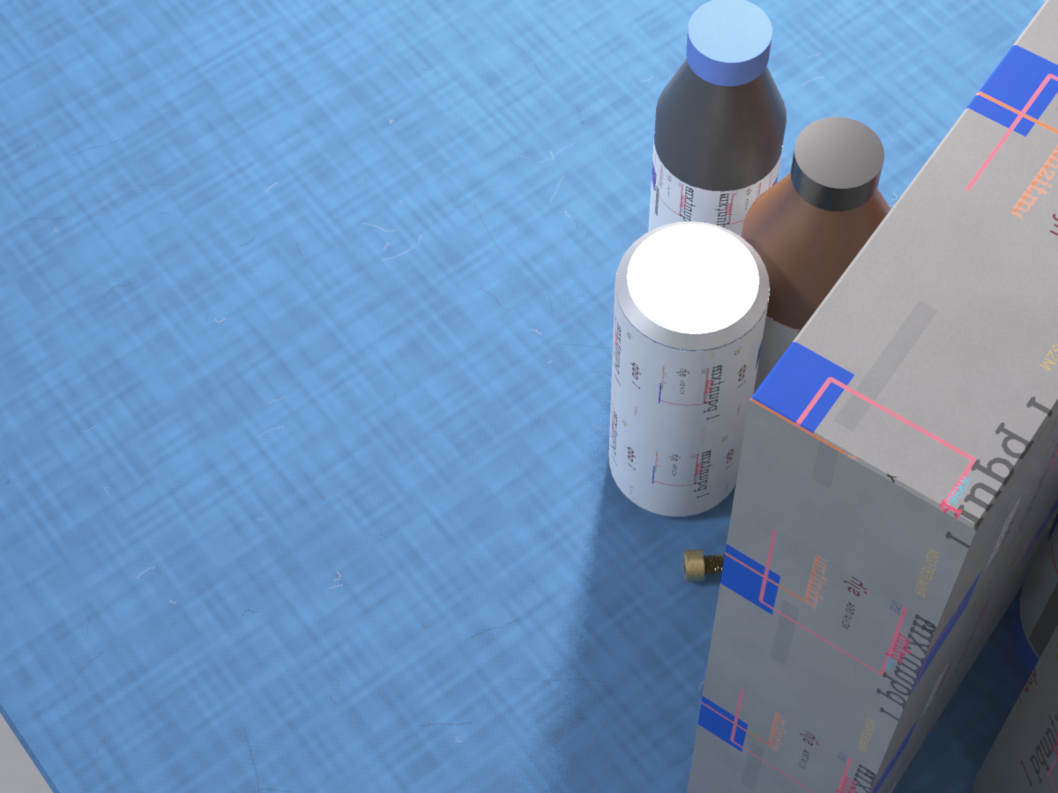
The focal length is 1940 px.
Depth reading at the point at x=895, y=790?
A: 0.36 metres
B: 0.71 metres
B
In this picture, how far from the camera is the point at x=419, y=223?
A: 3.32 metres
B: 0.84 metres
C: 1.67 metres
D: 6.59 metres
B
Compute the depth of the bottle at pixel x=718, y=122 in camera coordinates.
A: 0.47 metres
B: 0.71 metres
B
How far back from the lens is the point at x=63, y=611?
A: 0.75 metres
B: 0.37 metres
A
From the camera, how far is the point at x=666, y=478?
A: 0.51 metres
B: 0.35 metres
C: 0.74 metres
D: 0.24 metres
C
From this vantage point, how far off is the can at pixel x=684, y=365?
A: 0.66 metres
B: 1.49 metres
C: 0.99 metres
A
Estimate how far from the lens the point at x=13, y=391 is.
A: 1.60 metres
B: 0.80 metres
B
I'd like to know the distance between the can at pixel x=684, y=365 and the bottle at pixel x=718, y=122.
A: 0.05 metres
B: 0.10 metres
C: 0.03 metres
B
